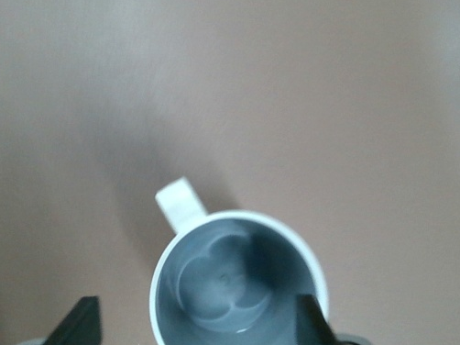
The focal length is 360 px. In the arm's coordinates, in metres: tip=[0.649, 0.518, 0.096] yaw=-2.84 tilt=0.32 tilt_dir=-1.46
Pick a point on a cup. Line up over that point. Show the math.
Cup: at (233, 270)
Going straight down, the gripper lands at: (198, 282)
Gap right in the picture ≈ 0.025 m
Gap up in the picture ≈ 0.008 m
Picture right, in the arm's axes = (cos(yaw), sin(yaw)) = (cos(-2.84), sin(-2.84)) = (-0.955, -0.297)
Picture up, in the arm's axes = (-sin(yaw), cos(yaw)) = (0.297, -0.955)
Move = gap right × picture right + gap up × picture up = 0.025 × (-0.955, -0.297) + 0.008 × (0.297, -0.955) = (-0.021, -0.015) m
New position = tip + move = (0.649, 0.518) + (-0.021, -0.015) = (0.628, 0.503) m
Distance to move = √((-0.021)² + (-0.015)²) = 0.026 m
Lined up before moving (within 0.02 m)? 0.026 ≥ 0.02, so no
